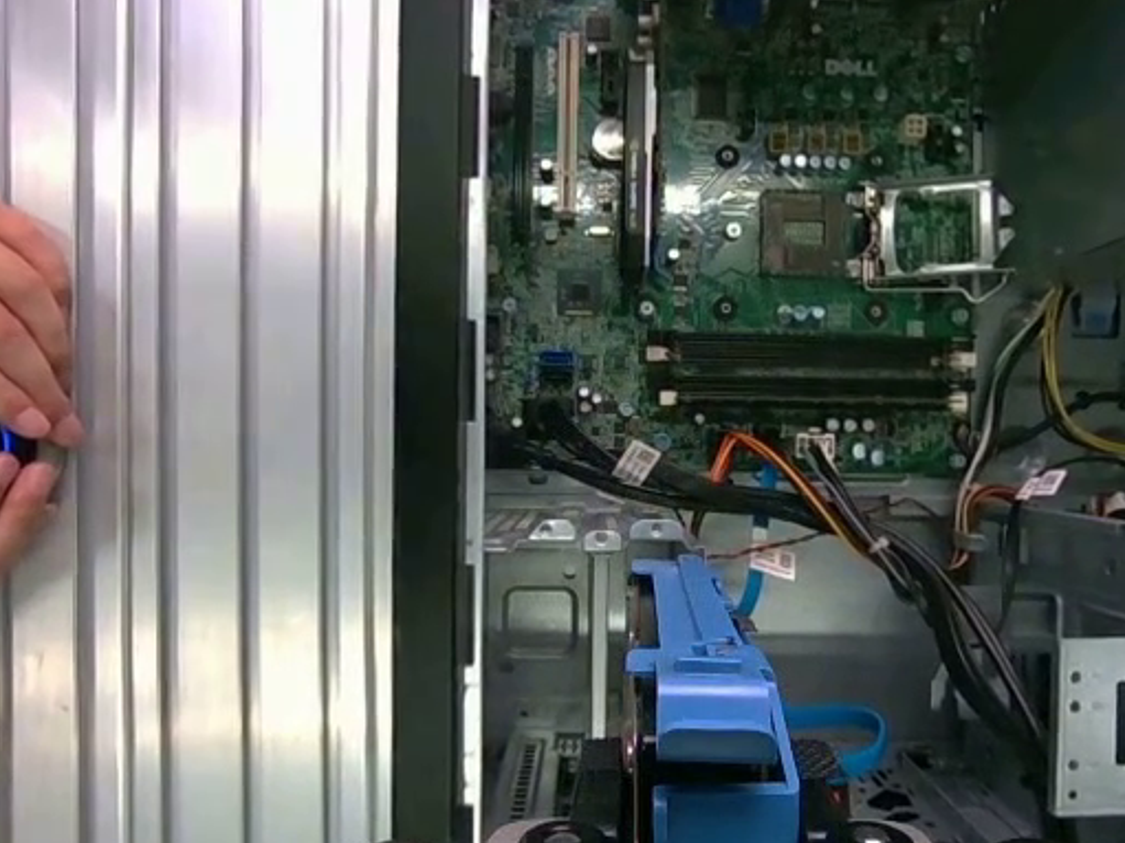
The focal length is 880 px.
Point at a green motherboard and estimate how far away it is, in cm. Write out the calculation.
Position in the image: (813, 102)
Endpoints: (726, 425), (734, 4)
Apparent span = sqrt((734 - 726)^2 + (425 - 4)^2) = 421 px
True span: about 20.6 cm
Depth = focal length * true span / apparent span = 880 * 20.6 / 421 = 43.1 cm
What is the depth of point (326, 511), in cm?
43.6
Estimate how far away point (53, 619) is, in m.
0.428
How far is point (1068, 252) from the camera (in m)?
0.364
